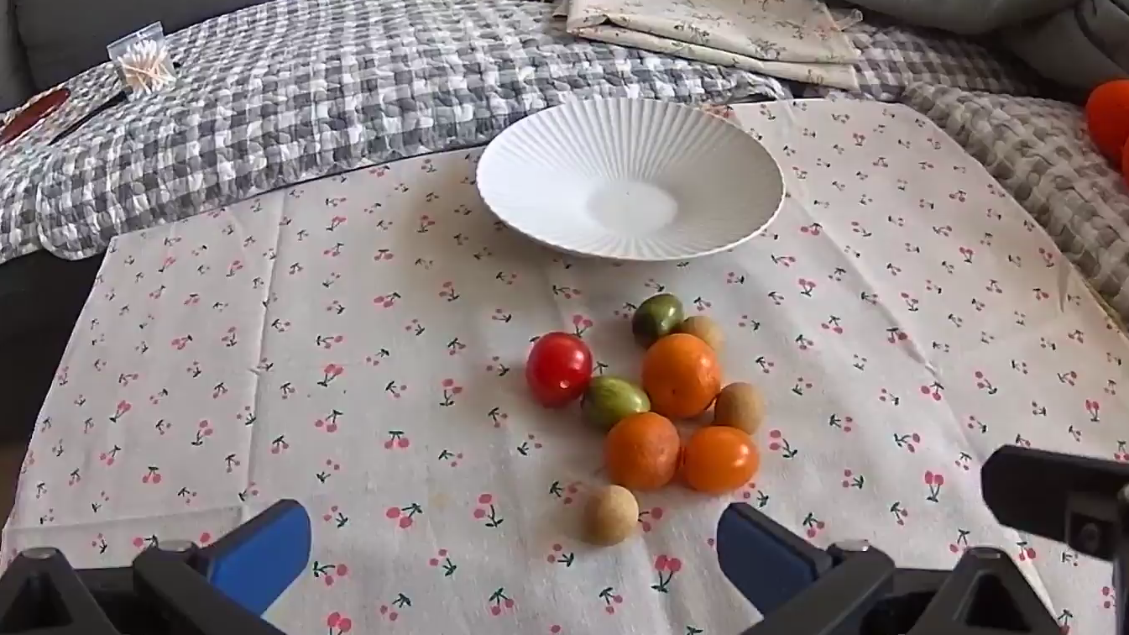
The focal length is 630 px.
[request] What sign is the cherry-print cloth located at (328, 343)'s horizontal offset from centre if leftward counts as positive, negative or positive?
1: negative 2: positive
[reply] 2
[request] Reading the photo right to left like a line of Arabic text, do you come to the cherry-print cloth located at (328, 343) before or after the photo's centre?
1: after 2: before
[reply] 1
